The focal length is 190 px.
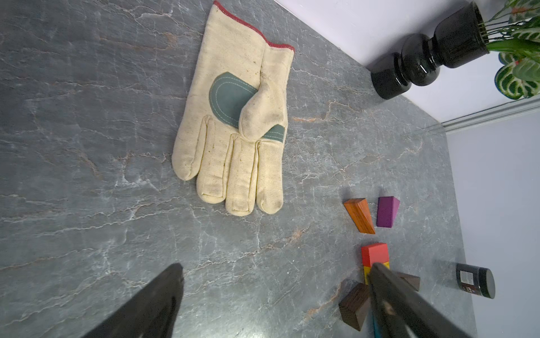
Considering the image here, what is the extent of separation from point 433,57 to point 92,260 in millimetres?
594

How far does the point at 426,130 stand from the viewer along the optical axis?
60.0cm

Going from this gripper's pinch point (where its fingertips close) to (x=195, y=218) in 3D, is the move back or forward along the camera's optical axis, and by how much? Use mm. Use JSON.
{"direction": "forward", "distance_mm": 111}

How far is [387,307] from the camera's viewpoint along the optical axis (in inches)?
3.19

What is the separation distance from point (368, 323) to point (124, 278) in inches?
14.40

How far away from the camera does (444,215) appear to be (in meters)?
0.56

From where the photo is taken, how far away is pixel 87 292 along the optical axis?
0.16 metres

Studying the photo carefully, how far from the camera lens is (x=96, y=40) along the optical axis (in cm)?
18.6

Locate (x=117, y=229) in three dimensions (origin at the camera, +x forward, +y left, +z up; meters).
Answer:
(0.172, 0.141, -0.054)

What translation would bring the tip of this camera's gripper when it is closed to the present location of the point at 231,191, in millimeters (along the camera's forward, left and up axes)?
(122, 47, 24)

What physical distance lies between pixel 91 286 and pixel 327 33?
49.9 centimetres

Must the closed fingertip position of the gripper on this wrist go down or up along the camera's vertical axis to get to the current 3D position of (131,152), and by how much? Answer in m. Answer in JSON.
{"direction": "up", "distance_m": 0.063}

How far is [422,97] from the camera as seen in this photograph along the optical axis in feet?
1.89

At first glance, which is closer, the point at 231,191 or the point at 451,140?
the point at 231,191

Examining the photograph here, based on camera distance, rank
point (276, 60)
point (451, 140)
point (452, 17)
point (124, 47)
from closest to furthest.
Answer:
point (124, 47) < point (276, 60) < point (452, 17) < point (451, 140)

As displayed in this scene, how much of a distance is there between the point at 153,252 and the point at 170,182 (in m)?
0.06

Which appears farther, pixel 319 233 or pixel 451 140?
pixel 451 140

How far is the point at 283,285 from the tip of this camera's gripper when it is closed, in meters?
0.18

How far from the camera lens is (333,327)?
0.918 ft

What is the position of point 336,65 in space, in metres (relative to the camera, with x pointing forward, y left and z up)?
(0.395, -0.133, 0.196)

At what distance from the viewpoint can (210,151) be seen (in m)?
0.21

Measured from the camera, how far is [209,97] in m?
0.23

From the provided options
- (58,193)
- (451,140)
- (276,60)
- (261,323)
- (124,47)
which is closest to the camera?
(58,193)

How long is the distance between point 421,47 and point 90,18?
527 millimetres

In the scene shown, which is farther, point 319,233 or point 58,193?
point 319,233

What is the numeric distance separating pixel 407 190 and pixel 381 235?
0.517 ft

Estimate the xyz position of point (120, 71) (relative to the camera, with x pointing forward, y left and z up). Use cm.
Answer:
(19.3, 15.5, 9.1)
